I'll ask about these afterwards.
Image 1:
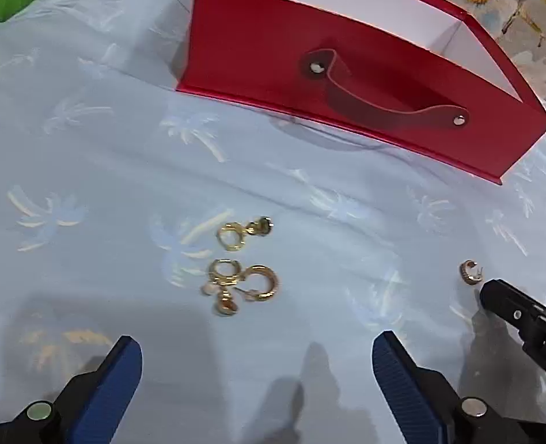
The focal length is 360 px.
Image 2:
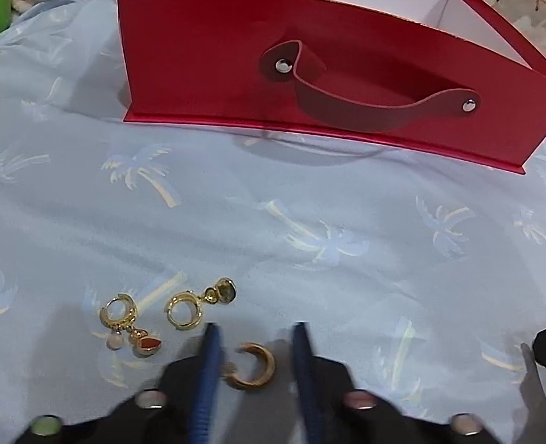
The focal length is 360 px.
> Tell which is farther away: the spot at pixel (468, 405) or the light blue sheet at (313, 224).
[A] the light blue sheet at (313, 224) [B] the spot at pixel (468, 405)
A
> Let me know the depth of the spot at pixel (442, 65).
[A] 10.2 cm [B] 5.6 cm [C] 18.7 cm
C
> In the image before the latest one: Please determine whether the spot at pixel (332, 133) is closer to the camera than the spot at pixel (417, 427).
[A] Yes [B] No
B
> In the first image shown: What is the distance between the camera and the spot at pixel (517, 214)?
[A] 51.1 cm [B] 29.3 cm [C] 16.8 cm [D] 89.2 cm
B
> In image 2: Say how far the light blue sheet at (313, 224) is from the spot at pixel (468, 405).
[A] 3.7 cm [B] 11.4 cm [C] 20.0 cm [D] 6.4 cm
B
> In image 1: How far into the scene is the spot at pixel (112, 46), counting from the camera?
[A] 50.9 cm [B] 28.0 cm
B
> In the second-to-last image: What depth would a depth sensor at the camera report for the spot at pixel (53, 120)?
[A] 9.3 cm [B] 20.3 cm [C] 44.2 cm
B
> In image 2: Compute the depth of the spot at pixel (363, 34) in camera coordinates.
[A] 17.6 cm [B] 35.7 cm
A
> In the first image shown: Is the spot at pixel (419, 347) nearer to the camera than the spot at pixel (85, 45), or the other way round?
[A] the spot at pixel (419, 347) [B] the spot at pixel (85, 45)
A
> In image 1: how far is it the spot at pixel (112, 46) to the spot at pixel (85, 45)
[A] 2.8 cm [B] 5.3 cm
A
